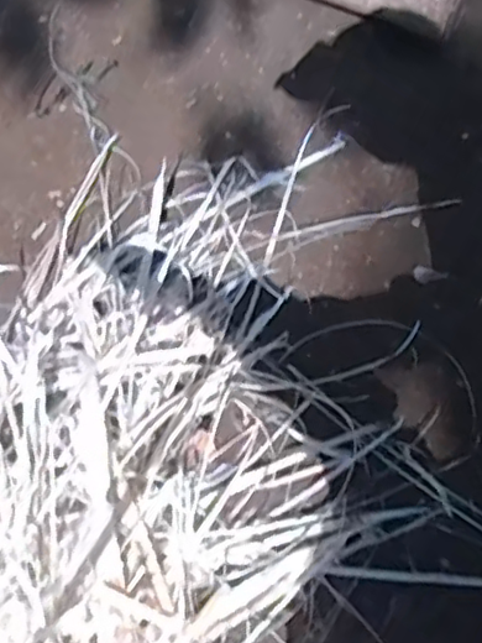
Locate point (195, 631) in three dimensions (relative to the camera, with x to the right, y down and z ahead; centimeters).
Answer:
(-3.7, 26.2, 66.6)

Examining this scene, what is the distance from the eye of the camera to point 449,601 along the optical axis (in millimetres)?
660

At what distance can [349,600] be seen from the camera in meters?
0.67

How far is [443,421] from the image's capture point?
0.77 m

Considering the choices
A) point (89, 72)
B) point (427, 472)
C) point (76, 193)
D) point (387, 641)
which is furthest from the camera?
point (89, 72)

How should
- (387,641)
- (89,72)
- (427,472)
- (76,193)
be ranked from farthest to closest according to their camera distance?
(89,72)
(76,193)
(427,472)
(387,641)

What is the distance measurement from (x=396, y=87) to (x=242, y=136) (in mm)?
238

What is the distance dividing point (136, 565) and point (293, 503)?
151 mm

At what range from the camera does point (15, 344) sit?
0.85 metres

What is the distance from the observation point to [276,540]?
70.8cm

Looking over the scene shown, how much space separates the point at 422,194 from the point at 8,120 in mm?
578

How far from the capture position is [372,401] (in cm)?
78.3

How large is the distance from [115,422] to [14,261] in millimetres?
274

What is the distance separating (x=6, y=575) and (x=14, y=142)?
1.919 feet

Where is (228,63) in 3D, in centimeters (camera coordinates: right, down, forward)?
(-1.9, -37.5, 108.8)

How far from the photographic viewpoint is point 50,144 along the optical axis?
1.03m

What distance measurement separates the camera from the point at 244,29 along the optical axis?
1.13 meters

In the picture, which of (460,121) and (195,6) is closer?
(460,121)

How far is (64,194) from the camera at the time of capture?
3.210 feet

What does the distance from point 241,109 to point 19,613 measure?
0.66 m

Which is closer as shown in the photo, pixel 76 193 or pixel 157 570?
pixel 157 570

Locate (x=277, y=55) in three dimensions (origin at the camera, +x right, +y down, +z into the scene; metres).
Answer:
(0.055, -0.404, 1.128)

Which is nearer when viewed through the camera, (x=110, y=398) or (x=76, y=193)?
(x=110, y=398)
